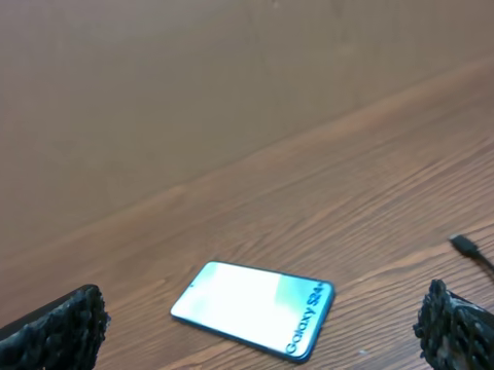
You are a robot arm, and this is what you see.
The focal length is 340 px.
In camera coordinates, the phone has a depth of 30.4 centimeters.
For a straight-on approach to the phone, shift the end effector 0.8 centimeters to the left and 16.1 centimeters down.
